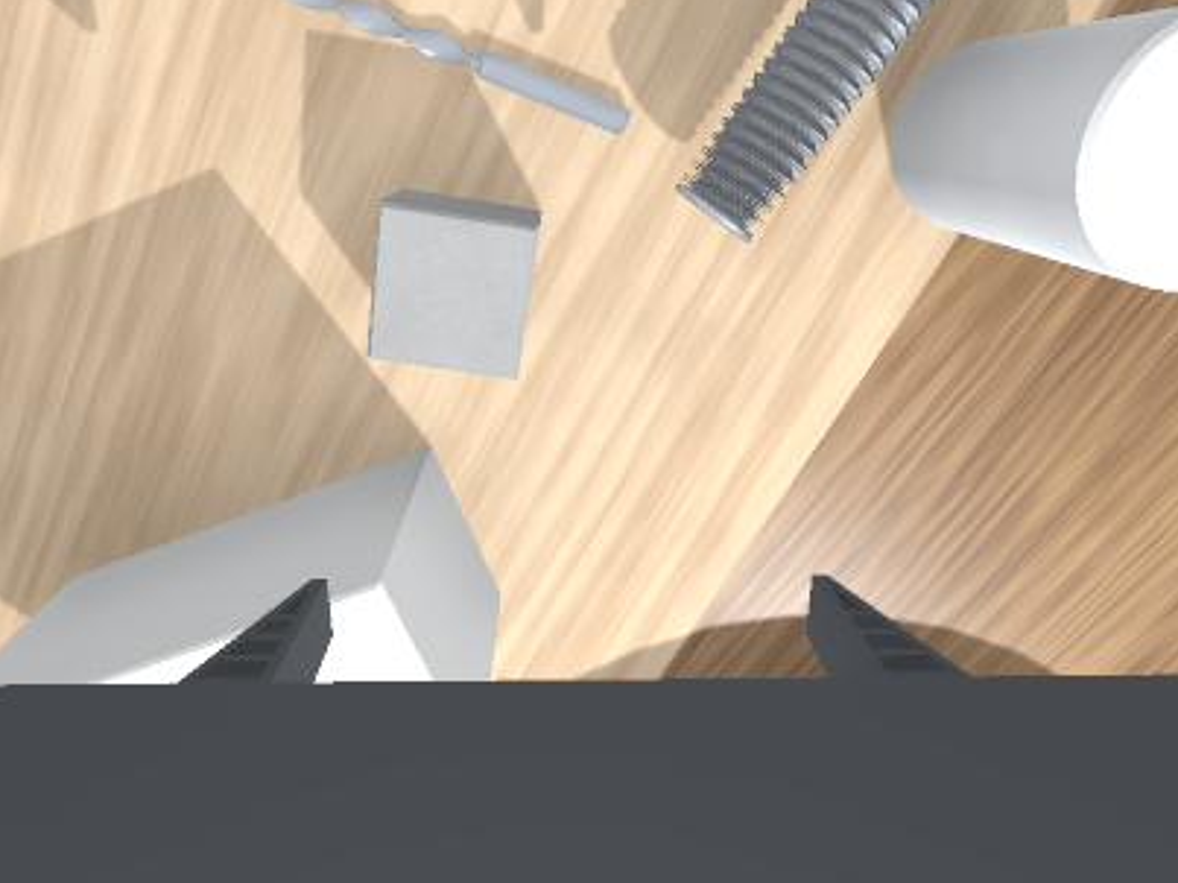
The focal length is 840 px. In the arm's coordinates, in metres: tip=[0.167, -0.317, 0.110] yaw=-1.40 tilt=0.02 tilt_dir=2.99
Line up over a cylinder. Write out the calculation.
Cylinder: pixel (1141, 138)
Where the gripper would land: (564, 417)
Error right in the image ≈ 0.081 m
Error up in the image ≈ 0.067 m
Image right, in the arm's axes = (cos(yaw), sin(yaw)) = (cos(-1.40), sin(-1.40)) = (0.170, -0.985)
Image up, in the arm's axes = (-sin(yaw), cos(yaw)) = (0.985, 0.170)
Move = error right * image right + error up * image up = 0.081 * (0.170, -0.985) + 0.067 * (0.985, 0.170) = (0.080, -0.068) m
New position = tip + move = (0.167, -0.317) + (0.080, -0.068) = (0.247, -0.385) m
Length of the move = sqrt(0.080^2 + (-0.068)^2) = 0.105 m
Lined up before moving (within 0.02 m)? 0.105 >= 0.02, so no
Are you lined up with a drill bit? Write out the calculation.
Drill bit: pixel (457, 54)
Where the gripper would land: (564, 417)
Error right in the image ≈ -0.022 m
Error up in the image ≈ 0.083 m
Image right, in the arm's axes = (cos(yaw), sin(yaw)) = (cos(-1.40), sin(-1.40)) = (0.170, -0.985)
Image up, in the arm's axes = (-sin(yaw), cos(yaw)) = (0.985, 0.170)
Move = error right * image right + error up * image up = -0.022 * (0.170, -0.985) + 0.083 * (0.985, 0.170) = (0.078, 0.036) m
New position = tip + move = (0.167, -0.317) + (0.078, 0.036) = (0.245, -0.281) m
Length of the move = sqrt(0.078^2 + 0.036^2) = 0.086 m
Lined up (within 0.02 m)? 0.086 >= 0.02, so no
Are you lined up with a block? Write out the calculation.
Block: pixel (451, 282)
Where the gripper would land: (564, 417)
Error right in the image ≈ -0.022 m
Error up in the image ≈ 0.040 m
Image right, in the arm's axes = (cos(yaw), sin(yaw)) = (cos(-1.40), sin(-1.40)) = (0.170, -0.985)
Image up, in the arm's axes = (-sin(yaw), cos(yaw)) = (0.985, 0.170)
Move = error right * image right + error up * image up = -0.022 * (0.170, -0.985) + 0.040 * (0.985, 0.170) = (0.036, 0.028) m
New position = tip + move = (0.167, -0.317) + (0.036, 0.028) = (0.203, -0.289) m
Length of the move = sqrt(0.036^2 + 0.028^2) = 0.046 m
Lined up (within 0.02 m)? 0.046 >= 0.02, so no
